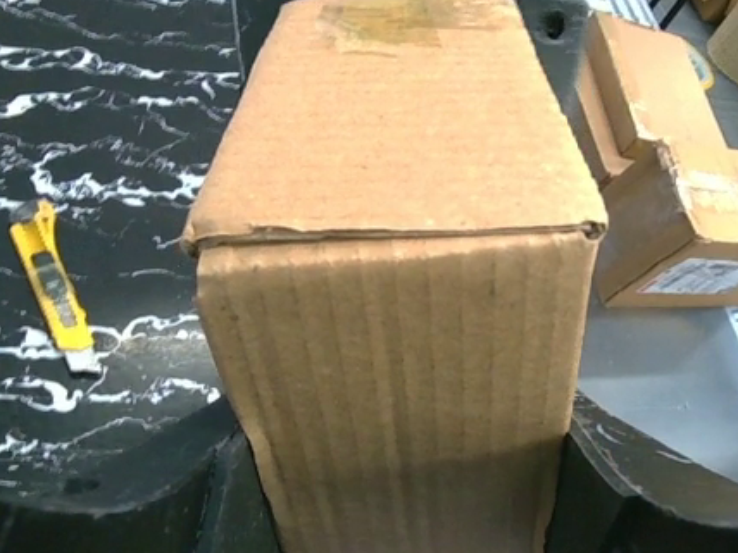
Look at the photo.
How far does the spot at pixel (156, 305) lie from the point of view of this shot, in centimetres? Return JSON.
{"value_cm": 53.0}
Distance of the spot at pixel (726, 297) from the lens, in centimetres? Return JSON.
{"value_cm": 69.6}
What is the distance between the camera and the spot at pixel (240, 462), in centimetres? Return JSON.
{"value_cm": 9.3}
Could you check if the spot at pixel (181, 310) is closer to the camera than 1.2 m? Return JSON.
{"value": true}
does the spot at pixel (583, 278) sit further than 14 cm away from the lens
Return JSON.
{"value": false}
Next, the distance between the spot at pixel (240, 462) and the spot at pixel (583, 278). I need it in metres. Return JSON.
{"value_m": 0.052}
